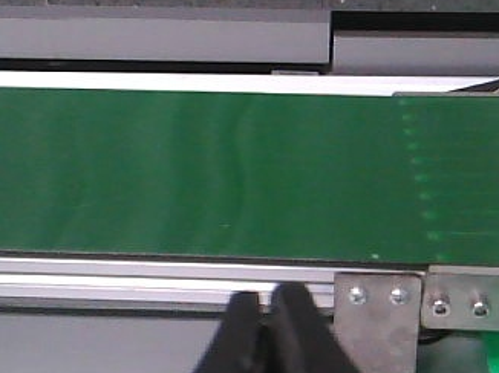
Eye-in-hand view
### Which vertical line of a 3x3 composition grid lies farther from the metal bracket at (378, 306): right or left?
Left.

### Is the statement 'the metal bracket at (378, 306) is to the left of the gripper, as the camera sees it' true or false?
False.

